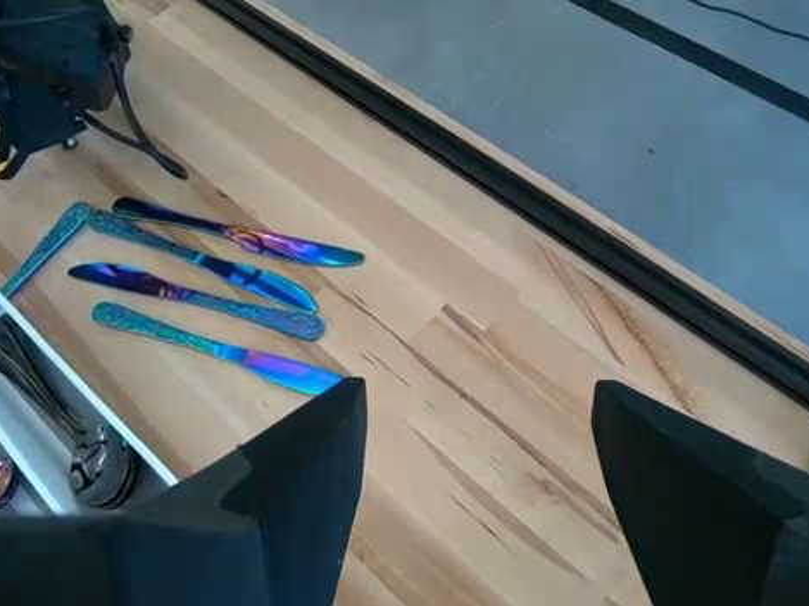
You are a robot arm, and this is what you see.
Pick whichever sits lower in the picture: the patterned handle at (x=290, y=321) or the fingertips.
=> The fingertips
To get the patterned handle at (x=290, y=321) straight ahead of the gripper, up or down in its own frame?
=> down
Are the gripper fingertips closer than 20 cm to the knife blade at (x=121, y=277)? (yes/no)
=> No
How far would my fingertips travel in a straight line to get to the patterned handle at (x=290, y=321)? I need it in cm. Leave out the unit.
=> 34.7
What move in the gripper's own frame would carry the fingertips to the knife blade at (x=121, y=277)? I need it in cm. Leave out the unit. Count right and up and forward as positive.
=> [-26.8, -8.2, 34.3]
